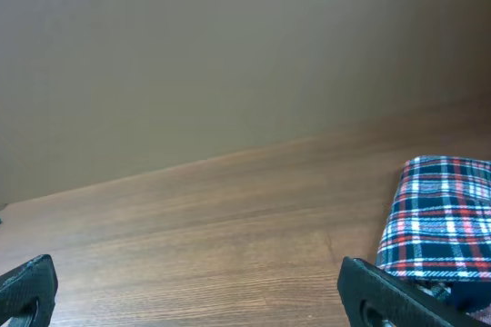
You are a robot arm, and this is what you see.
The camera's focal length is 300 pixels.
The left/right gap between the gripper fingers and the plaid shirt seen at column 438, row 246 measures 201 mm to the right.
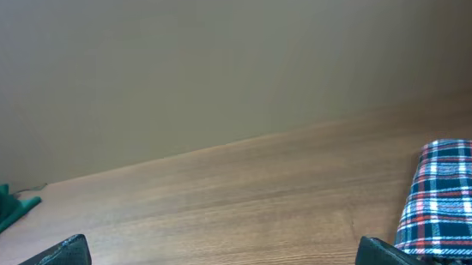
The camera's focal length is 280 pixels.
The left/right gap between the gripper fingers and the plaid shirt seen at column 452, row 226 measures 201 mm to the right.
